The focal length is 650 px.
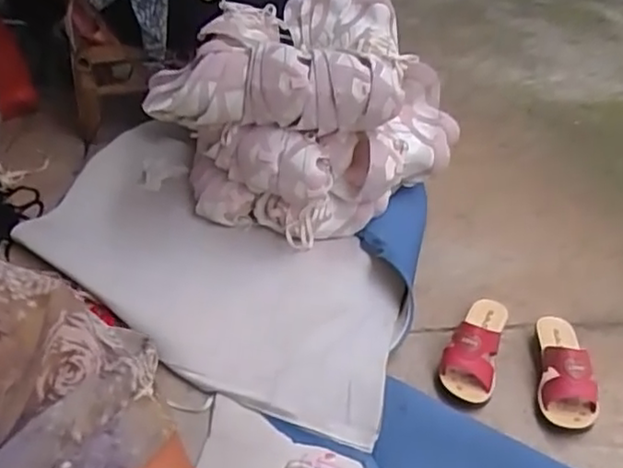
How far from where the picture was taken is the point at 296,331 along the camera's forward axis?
1113 mm

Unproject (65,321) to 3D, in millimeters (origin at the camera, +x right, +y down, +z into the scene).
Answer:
(-104, 37, 279)

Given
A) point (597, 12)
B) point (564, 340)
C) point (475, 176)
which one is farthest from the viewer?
point (597, 12)

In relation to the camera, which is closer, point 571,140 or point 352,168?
point 352,168

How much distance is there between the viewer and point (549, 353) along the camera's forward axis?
40.53 inches

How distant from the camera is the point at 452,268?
1270mm

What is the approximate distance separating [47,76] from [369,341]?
1.164 m

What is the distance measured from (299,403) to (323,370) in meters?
0.070

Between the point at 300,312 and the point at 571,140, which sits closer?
the point at 300,312

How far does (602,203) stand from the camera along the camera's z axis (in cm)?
146.6

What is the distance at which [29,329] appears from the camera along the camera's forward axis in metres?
0.271

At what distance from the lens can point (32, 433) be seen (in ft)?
0.828

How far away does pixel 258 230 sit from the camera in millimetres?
1310

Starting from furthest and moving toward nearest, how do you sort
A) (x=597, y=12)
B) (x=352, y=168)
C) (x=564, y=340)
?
(x=597, y=12) → (x=352, y=168) → (x=564, y=340)

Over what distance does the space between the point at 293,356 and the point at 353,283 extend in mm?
196

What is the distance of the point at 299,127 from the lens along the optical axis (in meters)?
1.158

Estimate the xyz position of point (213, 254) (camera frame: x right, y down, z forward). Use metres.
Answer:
(-0.199, 0.042, 1.330)

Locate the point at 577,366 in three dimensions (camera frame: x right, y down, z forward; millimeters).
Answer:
(397, 198, 979)

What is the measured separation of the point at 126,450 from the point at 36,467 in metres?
0.034

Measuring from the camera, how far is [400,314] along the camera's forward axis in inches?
42.87

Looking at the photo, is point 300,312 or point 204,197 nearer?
point 300,312

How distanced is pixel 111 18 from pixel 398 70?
61.6 centimetres

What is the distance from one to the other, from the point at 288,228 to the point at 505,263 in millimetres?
431
